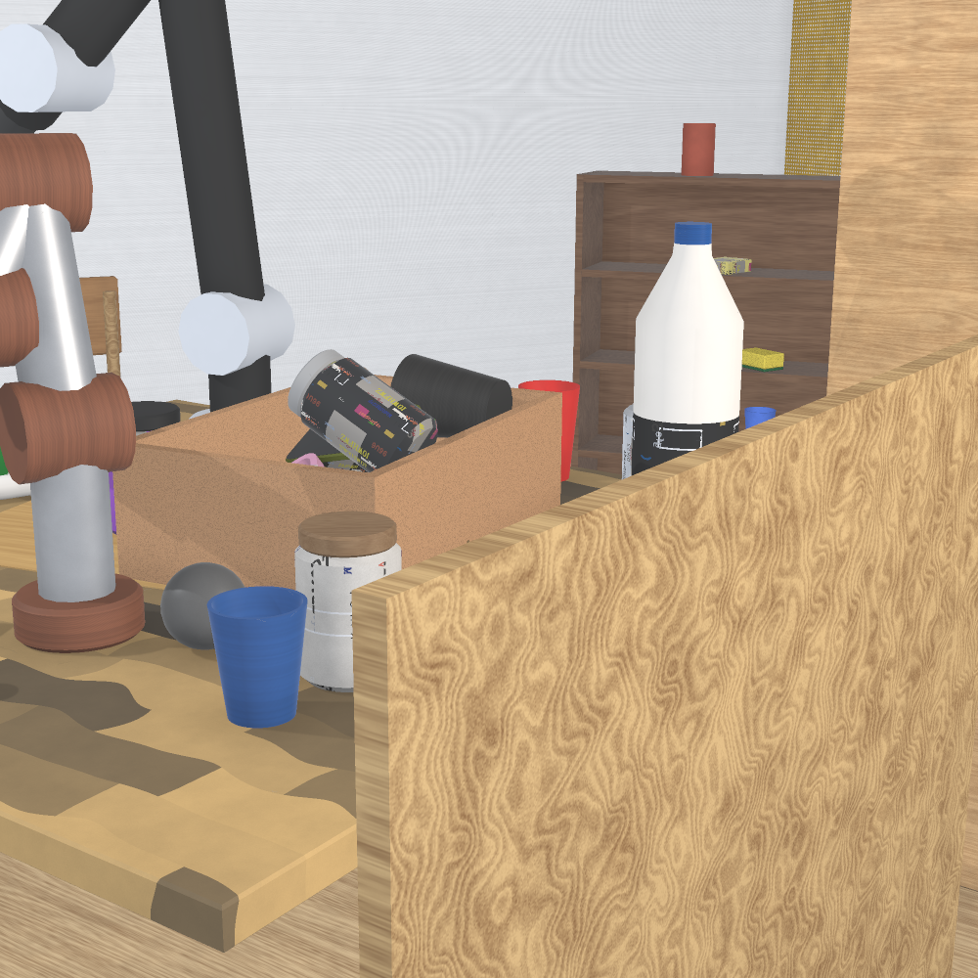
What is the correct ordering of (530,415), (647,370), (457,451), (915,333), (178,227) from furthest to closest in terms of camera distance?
(178,227)
(915,333)
(530,415)
(457,451)
(647,370)

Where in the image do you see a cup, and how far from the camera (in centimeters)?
[259, 652], 98.0 centimeters

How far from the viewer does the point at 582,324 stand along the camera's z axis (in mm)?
3398

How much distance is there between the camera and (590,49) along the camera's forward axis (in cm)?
520.6

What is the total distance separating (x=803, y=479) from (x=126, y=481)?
58.5 centimetres

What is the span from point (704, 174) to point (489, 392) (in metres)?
1.97

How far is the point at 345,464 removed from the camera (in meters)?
1.41

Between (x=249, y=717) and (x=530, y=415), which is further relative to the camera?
(x=530, y=415)

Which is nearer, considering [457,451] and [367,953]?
[367,953]

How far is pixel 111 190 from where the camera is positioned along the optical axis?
462.0 centimetres

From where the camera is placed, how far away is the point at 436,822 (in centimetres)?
71.5

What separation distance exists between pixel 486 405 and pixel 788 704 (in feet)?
1.61

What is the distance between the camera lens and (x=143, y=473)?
49.92 inches

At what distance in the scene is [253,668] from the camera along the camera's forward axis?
0.98 m

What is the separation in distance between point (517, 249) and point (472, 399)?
12.798ft

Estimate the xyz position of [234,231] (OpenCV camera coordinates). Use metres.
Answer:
(-0.293, -0.297, 1.712)

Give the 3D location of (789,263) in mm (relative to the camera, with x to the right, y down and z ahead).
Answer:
(680, -510, 3364)

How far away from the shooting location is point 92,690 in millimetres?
1062
